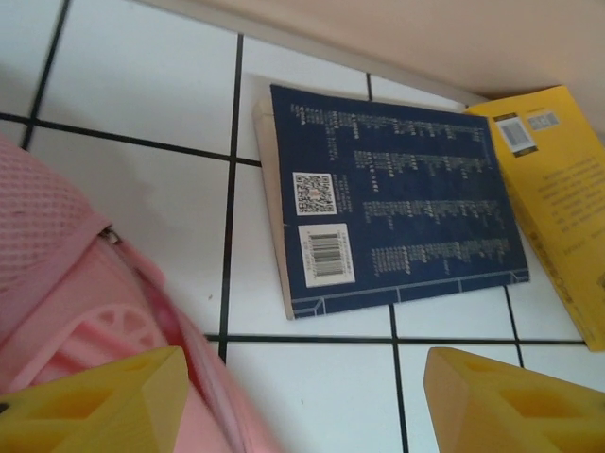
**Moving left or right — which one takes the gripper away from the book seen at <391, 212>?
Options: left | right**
left

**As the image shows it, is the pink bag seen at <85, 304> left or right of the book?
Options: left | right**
left

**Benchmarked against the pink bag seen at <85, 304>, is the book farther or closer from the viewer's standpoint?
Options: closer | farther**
farther

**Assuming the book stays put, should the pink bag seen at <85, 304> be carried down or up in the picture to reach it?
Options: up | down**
up

